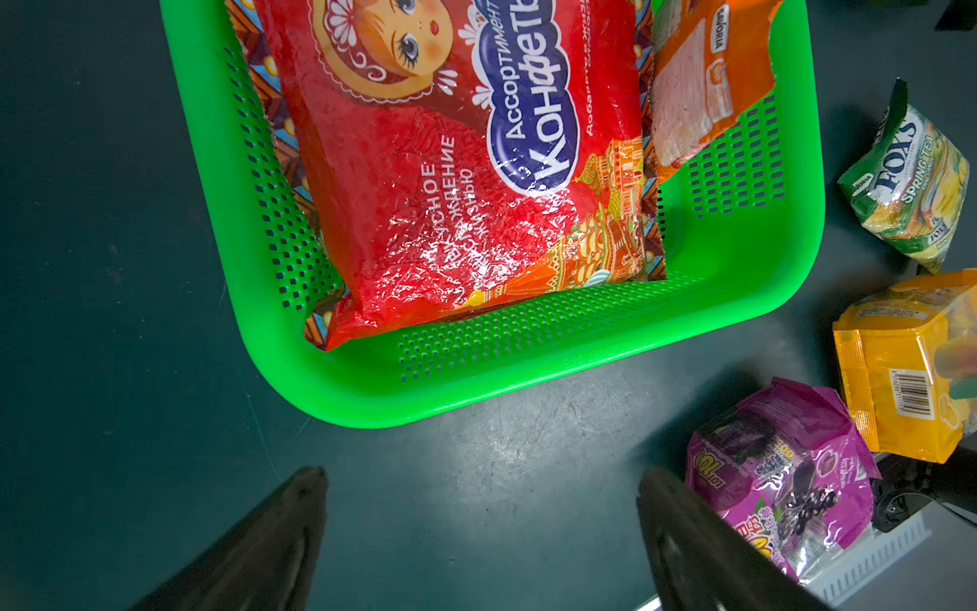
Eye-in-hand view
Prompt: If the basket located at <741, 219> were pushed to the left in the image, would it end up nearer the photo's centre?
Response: yes

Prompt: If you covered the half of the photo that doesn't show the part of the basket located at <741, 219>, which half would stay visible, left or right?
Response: right

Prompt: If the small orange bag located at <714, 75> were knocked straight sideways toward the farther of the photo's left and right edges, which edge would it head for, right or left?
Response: left

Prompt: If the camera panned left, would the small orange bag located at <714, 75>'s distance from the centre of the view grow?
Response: yes

